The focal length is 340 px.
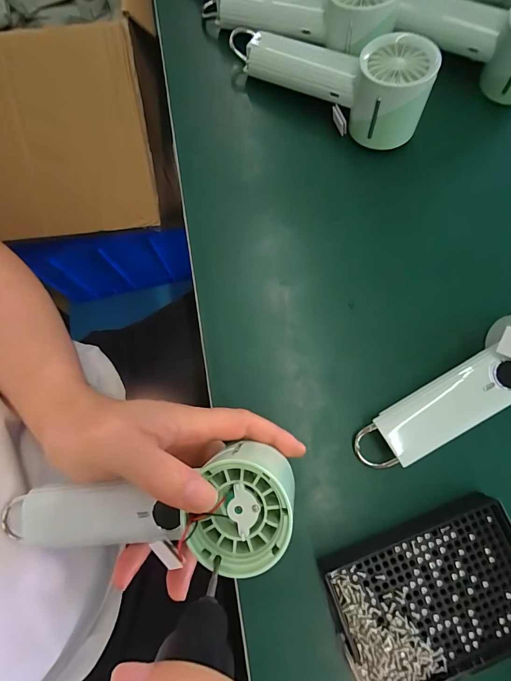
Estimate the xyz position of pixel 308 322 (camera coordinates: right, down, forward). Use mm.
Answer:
(47, -16, 300)

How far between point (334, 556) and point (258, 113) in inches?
15.58

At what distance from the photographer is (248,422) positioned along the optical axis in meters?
0.23

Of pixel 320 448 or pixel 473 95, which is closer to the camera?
pixel 320 448

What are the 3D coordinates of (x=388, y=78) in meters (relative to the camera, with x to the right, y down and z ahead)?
(0.108, -0.213, 0.279)

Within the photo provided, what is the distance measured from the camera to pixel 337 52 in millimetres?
314

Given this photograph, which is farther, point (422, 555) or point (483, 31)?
point (483, 31)

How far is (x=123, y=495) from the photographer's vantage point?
21.8cm

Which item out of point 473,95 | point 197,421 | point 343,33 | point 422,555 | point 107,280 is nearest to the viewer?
point 197,421

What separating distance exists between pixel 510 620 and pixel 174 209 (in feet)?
2.54

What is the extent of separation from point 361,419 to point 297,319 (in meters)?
0.10

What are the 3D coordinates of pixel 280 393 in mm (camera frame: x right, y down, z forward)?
(21, 44, 288)

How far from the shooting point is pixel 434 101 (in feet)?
1.17

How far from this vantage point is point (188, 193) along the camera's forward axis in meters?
0.35

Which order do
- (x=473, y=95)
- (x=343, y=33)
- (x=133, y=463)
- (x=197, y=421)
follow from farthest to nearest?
(x=473, y=95) → (x=343, y=33) → (x=197, y=421) → (x=133, y=463)

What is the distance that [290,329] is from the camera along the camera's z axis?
296 mm

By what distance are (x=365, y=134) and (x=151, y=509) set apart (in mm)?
350

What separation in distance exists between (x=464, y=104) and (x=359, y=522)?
1.382ft

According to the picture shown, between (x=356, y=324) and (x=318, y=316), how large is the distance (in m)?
0.04

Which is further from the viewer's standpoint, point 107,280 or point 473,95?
point 107,280

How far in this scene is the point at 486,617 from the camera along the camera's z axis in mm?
237

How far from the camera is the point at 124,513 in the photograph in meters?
0.21

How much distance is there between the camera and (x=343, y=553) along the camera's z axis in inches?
10.15
